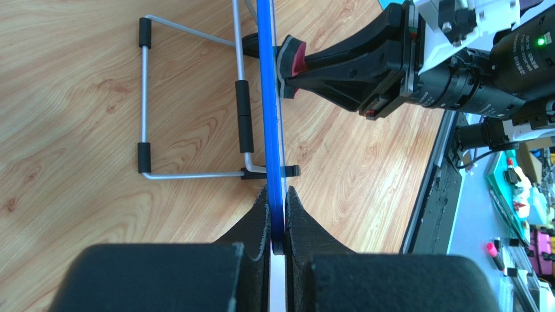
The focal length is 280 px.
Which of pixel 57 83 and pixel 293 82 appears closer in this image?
pixel 57 83

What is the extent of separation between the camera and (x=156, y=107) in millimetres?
264

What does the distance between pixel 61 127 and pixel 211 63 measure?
0.506ft

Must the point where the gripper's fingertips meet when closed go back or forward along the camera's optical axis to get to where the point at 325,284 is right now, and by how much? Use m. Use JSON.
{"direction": "back", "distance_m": 0.117}

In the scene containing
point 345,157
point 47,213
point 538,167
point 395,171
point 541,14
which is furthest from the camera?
point 538,167

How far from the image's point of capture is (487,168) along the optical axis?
2.875 ft

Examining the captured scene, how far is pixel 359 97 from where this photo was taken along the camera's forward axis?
11.11 inches

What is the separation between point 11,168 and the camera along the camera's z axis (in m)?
0.20

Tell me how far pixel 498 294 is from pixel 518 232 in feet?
0.81

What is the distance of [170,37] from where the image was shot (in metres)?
0.28

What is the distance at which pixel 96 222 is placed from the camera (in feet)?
0.73

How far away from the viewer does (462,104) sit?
253 millimetres

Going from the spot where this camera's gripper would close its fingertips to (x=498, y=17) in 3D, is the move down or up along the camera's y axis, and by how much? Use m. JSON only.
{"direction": "up", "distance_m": 0.100}

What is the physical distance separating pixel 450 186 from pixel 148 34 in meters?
0.70

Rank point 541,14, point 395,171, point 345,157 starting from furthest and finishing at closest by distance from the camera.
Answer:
1. point 395,171
2. point 345,157
3. point 541,14

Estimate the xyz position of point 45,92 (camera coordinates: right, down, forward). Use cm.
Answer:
(-18.0, -5.0, 21.2)

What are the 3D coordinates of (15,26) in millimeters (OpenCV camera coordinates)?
(-197, -98, 207)

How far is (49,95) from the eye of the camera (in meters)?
0.21

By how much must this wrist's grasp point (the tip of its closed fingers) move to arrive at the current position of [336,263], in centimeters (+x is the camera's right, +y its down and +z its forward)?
(0.7, -0.7, -11.6)

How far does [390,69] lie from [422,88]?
0.04 m

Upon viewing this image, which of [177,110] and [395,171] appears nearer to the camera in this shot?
[177,110]

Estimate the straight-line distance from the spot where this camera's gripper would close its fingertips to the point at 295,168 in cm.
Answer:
16.7

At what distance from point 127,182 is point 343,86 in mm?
219

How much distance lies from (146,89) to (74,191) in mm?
106

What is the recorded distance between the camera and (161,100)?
268 mm

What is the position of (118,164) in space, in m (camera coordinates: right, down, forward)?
(-0.138, 0.005, 0.237)

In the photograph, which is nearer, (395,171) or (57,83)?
(57,83)
